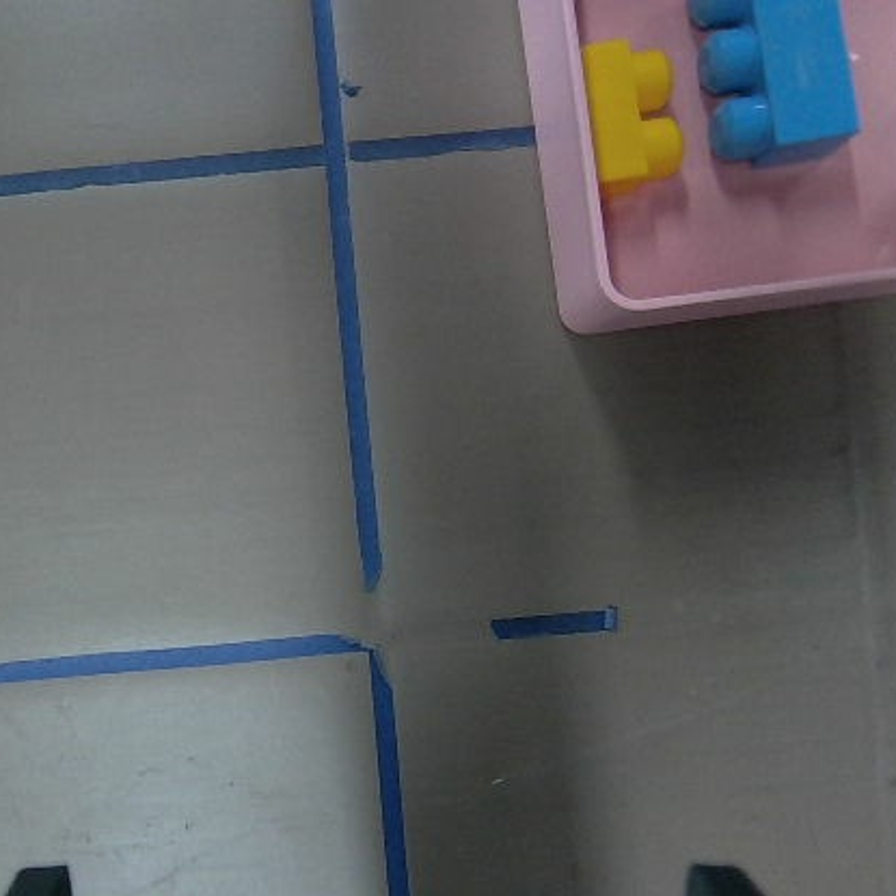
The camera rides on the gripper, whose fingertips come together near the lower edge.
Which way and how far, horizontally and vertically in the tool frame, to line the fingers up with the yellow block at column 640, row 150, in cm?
13.5 cm to the right / 19.2 cm up
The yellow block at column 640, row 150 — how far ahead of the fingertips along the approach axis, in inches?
12.5 in
